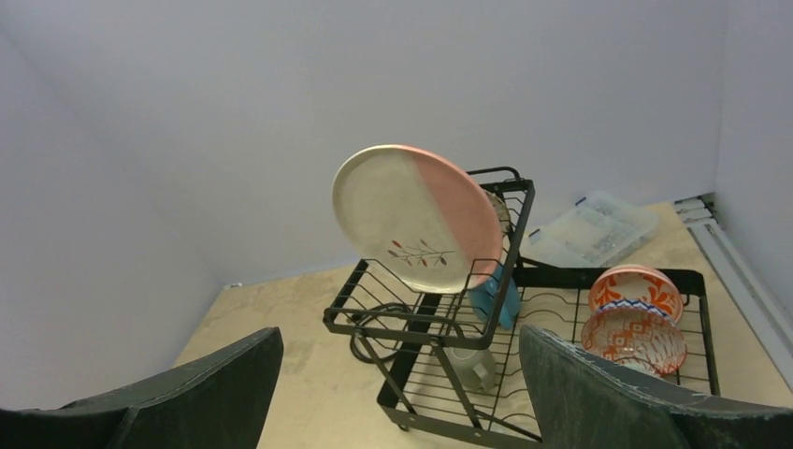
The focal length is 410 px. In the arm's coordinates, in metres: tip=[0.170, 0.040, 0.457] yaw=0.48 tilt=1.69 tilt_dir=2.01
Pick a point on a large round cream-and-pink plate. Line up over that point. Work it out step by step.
Large round cream-and-pink plate: at (417, 219)
Spot straight below the gripper: below the picture
Gap right in the picture ≈ -0.035 m
Gap up in the picture ≈ 0.282 m
Picture right, in the arm's axes = (cos(yaw), sin(yaw)) = (cos(0.48), sin(0.48)) = (0.887, 0.462)
Picture up, in the arm's axes = (-sin(yaw), cos(yaw)) = (-0.462, 0.887)
Move = gap right · picture right + gap up · picture up = -0.035 · (0.887, 0.462) + 0.282 · (-0.462, 0.887) = (-0.161, 0.234) m
Target = tip + move = (0.170, 0.040) + (-0.161, 0.234) = (0.009, 0.274) m
Distance to move = √((-0.161)² + 0.234²) = 0.284 m
Lined up before moving (within 0.02 m)? 0.284 ≥ 0.02, so no
